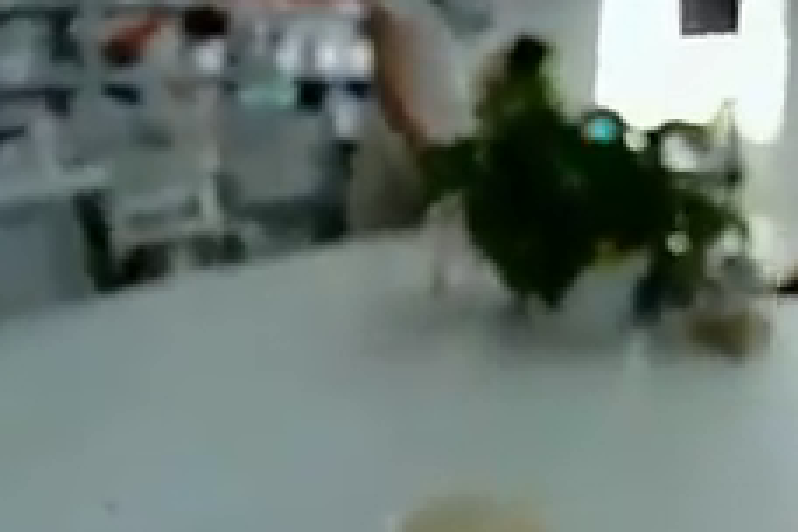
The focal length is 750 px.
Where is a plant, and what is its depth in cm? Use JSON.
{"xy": [561, 187], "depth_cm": 77.3}
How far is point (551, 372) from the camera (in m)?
0.791
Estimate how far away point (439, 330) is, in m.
0.910
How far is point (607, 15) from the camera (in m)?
5.445
